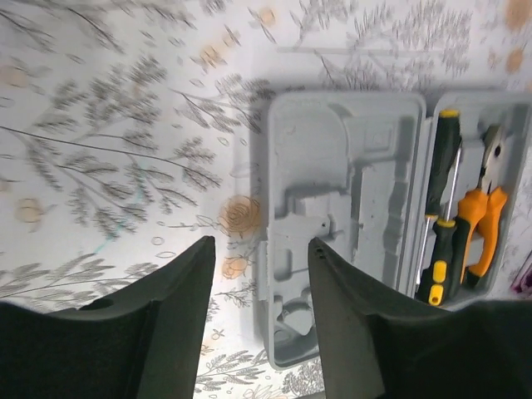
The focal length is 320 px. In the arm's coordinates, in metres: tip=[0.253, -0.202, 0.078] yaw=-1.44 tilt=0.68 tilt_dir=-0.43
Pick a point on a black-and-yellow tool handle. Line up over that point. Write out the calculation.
Black-and-yellow tool handle: pixel (435, 284)
Spot straight below the gripper: (218, 201)
Offset right in the image ≈ 0.186 m
Offset up in the image ≈ -0.091 m
Image right, in the arm's axes = (cos(yaw), sin(yaw)) = (cos(-1.44), sin(-1.44)) = (0.130, -0.991)
Image up, in the arm's axes = (-sin(yaw), cos(yaw)) = (0.991, 0.130)
Move = offset right × image right + offset up × image up = 0.186 × (0.130, -0.991) + (-0.091) × (0.991, 0.130) = (-0.066, -0.196) m
Target = tip + move = (0.253, -0.202) + (-0.066, -0.196) = (0.187, -0.398) m
Length of the move = √((-0.066)² + (-0.196)²) = 0.207 m
Lined up before moving (within 0.02 m)? 0.207 ≥ 0.02, so no
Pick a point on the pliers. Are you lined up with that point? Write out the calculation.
Pliers: pixel (480, 207)
Spot straight below the gripper: (218, 201)
Offset right in the image ≈ 0.224 m
Offset up in the image ≈ -0.023 m
Image right, in the arm's axes = (cos(yaw), sin(yaw)) = (cos(-1.44), sin(-1.44)) = (0.130, -0.991)
Image up, in the arm's axes = (-sin(yaw), cos(yaw)) = (0.991, 0.130)
Move = offset right × image right + offset up × image up = 0.224 × (0.130, -0.991) + (-0.023) × (0.991, 0.130) = (0.006, -0.225) m
Target = tip + move = (0.253, -0.202) + (0.006, -0.225) = (0.259, -0.427) m
Length of the move = √(0.006² + (-0.225)²) = 0.225 m
Lined up (within 0.02 m)? 0.225 ≥ 0.02, so no
